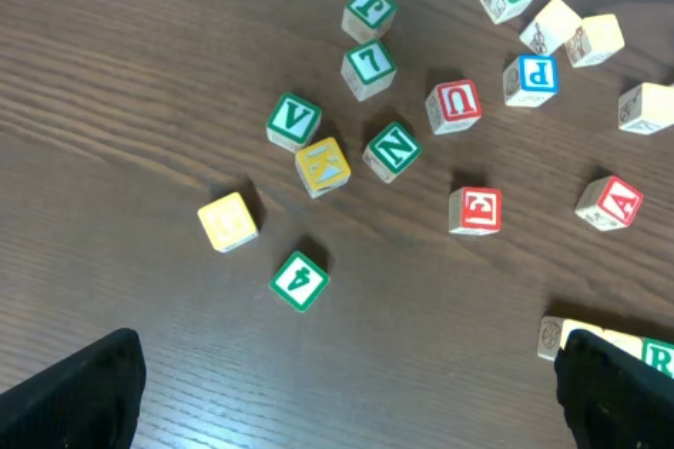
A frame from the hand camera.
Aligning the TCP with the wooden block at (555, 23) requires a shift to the right.
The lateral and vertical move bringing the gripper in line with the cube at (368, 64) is 15 millimetres right and 7 millimetres up.
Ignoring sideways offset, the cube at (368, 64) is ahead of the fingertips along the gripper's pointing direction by 276 millimetres.
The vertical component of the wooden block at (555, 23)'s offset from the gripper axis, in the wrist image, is 32 millimetres up.
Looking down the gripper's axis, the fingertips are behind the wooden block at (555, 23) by 316 millimetres.
